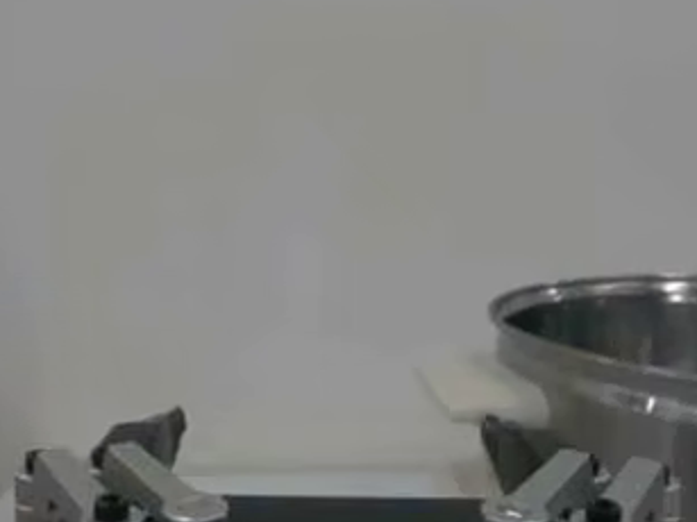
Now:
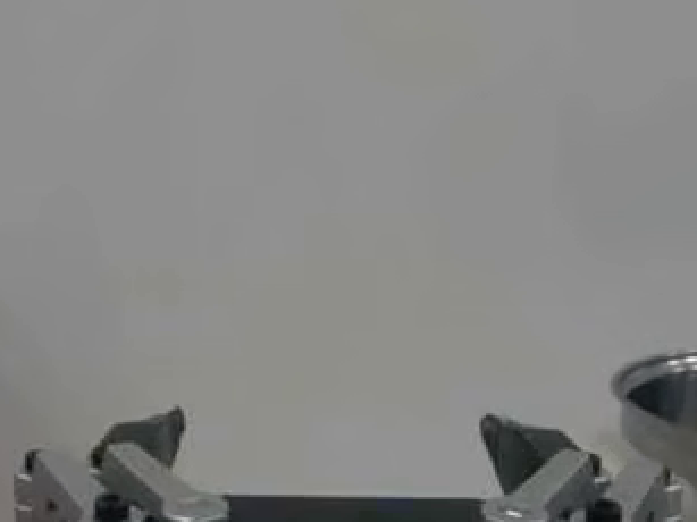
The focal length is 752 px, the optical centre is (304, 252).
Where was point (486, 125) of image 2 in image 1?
[401, 65]
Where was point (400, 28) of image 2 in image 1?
out of view
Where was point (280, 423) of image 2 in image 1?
[194, 357]
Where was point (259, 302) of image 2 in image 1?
[174, 238]
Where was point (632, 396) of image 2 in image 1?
[510, 319]
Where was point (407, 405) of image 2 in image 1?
[319, 339]
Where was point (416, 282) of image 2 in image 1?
[329, 219]
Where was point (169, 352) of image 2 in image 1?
[82, 287]
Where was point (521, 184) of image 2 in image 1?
[433, 125]
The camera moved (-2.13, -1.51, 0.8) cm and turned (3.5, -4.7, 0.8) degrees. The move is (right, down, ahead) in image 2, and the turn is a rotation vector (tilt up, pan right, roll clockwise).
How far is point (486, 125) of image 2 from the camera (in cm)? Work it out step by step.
In image 1: (401, 65)
Lens distortion: small
Corrected for the turn = (401, 65) rotated by (-3.5, 4.7, -0.8) degrees = (460, 109)
Shift in x = 460 - 486 = -26 px
Pixels from centre = 460 - 304 = 156 px
Depth = (focal length · move right - pixels from centre · move ahead) / shift = (752 · (-2.13) - 156 · 0.8) / (-26) = (-1601.76 - 124.8) / (-26) = -1726.56 / (-26) = 66.4 cm
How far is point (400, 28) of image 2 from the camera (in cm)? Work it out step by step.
In image 1: out of view, so can't triangulate
Estimated depth ≈ 66.3 cm
